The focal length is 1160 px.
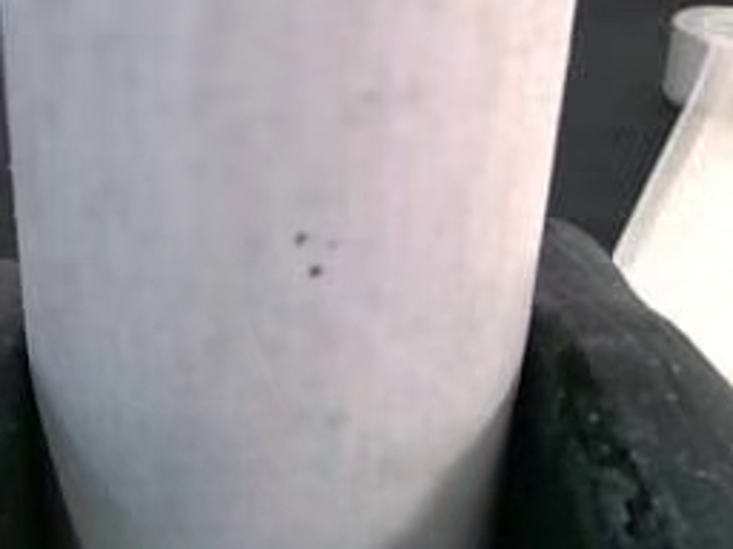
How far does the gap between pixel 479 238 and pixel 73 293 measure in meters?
0.023

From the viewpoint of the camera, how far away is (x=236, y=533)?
71 mm

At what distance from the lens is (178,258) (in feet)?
0.203

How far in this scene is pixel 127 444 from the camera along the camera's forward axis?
2.73 inches

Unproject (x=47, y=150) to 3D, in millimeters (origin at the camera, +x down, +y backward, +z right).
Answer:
(-7, -62, -18)

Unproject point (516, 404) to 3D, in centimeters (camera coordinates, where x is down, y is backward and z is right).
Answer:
(0.8, -8.0, 0.9)

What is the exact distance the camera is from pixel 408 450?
0.071m

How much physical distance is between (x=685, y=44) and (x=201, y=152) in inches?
16.57

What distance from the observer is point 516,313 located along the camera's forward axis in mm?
73

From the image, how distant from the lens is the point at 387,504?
0.237ft

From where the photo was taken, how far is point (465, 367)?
0.071 meters

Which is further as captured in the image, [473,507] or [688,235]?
[688,235]

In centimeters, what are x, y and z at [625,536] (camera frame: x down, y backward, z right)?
(1.4, -6.9, 1.4)

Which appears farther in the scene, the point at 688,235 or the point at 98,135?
the point at 688,235

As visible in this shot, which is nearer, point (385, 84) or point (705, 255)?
point (385, 84)

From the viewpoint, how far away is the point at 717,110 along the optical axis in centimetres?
42.5

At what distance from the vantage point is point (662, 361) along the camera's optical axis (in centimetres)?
7.4

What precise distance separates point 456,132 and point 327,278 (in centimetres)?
1.0
